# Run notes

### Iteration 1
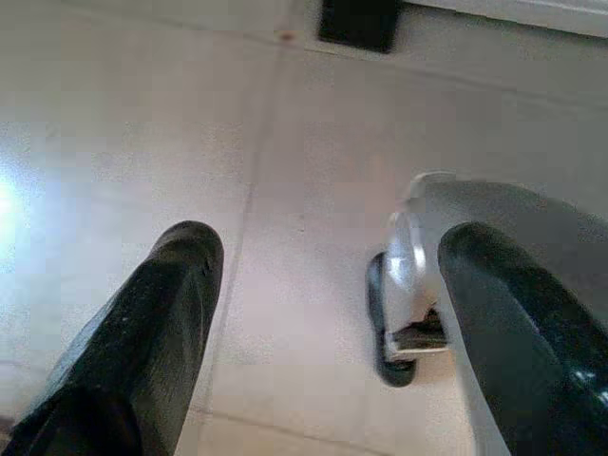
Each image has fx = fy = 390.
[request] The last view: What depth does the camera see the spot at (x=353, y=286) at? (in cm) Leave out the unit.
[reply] 57.2
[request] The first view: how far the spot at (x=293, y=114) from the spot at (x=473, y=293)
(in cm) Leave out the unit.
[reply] 53.1

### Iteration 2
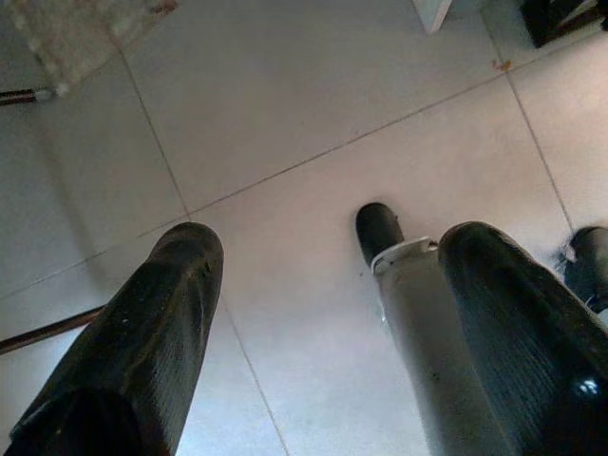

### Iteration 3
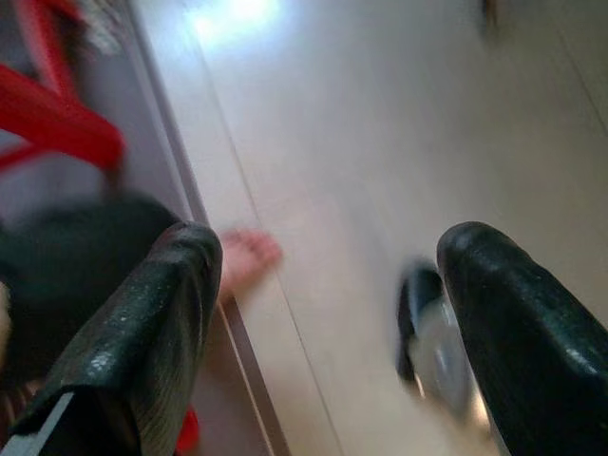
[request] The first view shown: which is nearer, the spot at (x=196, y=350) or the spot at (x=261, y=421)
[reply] spot at (x=196, y=350)
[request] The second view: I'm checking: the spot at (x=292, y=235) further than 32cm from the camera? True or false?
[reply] true
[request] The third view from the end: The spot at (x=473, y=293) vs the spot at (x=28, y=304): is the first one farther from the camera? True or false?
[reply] false
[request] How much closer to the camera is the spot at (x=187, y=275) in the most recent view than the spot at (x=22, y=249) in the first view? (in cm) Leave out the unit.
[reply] 53.8
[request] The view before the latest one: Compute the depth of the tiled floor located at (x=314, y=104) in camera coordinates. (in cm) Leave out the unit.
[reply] 62.6
